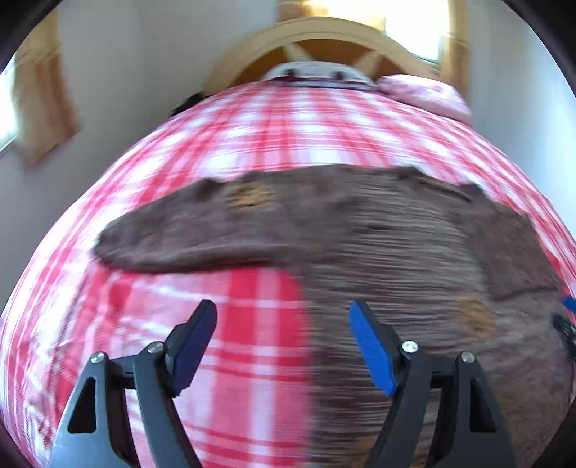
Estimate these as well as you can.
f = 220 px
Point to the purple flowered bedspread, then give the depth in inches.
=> no purple flowered bedspread visible
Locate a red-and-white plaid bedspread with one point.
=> [251, 341]
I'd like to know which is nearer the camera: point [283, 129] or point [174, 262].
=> point [174, 262]
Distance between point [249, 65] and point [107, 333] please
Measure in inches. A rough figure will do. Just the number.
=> 66
